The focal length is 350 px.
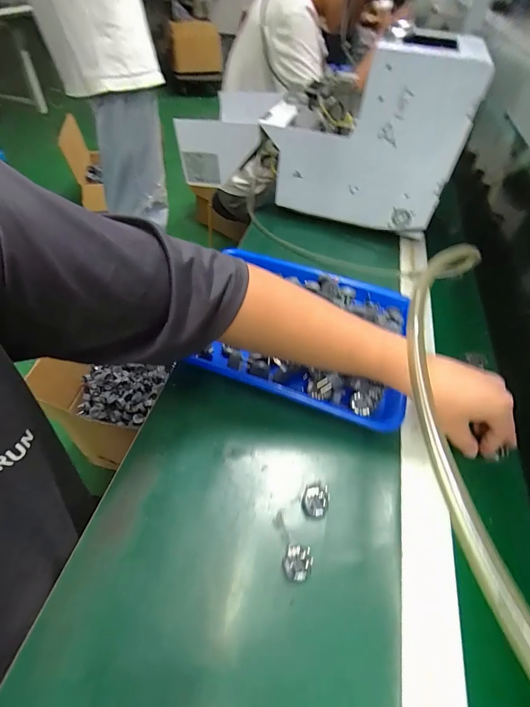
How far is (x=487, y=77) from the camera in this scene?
1.602ft

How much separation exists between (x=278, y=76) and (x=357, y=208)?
690mm

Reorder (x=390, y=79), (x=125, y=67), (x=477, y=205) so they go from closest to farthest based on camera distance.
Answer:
(x=390, y=79)
(x=477, y=205)
(x=125, y=67)

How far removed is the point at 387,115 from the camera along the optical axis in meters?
0.58

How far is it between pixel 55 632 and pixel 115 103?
1.33 meters

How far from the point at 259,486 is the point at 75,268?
0.885 feet

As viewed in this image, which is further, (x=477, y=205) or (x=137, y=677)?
(x=477, y=205)

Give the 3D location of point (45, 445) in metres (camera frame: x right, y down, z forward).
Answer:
(-0.175, 0.073, 0.280)

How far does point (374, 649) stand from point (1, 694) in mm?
285

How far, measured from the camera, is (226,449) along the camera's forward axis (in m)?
0.41

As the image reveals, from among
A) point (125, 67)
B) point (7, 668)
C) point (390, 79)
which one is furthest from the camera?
point (125, 67)

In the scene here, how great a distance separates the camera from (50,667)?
0.27 meters

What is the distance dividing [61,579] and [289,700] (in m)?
0.21

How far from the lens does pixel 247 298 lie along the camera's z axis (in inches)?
13.10

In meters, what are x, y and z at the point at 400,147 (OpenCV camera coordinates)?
(0.231, -0.352, 0.599)

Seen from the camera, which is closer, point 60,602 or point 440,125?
point 60,602

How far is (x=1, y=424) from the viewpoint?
9.07 inches

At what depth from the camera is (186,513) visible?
35.4 cm

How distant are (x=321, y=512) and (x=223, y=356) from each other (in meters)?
0.23

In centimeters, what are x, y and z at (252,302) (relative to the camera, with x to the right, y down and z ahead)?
(-1.2, -4.9, 33.4)

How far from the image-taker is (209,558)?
334 mm

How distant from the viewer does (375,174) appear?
639 mm

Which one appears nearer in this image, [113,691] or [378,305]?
[113,691]
